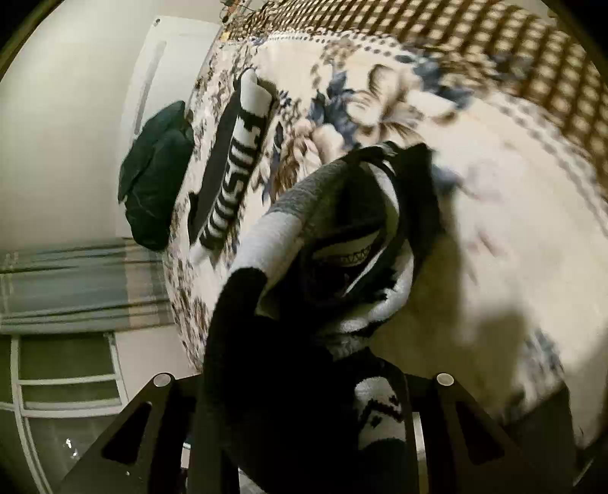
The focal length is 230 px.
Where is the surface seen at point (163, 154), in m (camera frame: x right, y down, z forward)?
(-0.731, -0.538, 1.023)

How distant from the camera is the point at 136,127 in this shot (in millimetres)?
1267

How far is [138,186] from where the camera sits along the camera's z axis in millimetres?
1118

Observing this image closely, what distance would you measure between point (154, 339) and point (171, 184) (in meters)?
1.09

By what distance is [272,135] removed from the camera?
0.46 metres

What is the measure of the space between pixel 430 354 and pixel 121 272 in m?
2.10

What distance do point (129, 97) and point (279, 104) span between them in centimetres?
158.4

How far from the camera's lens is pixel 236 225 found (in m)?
0.61

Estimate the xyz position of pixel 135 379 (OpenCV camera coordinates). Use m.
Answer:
(-1.122, 0.823, 1.157)

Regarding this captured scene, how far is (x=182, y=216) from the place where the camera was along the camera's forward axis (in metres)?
1.10

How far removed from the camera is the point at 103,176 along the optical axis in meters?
1.33

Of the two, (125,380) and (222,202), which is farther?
(125,380)

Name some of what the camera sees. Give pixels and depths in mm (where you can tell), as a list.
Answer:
- bedspread (512, 227)
- dark green cushion (155, 171): 1067 mm
- patterned sock (243, 151): 483 mm
- dark sock (215, 163)
- striped curtain (76, 281)

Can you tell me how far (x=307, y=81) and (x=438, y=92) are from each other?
0.845ft

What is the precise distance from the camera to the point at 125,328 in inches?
52.69

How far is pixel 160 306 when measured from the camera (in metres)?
1.60

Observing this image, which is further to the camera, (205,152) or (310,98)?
(205,152)

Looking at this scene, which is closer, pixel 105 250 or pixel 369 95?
pixel 369 95
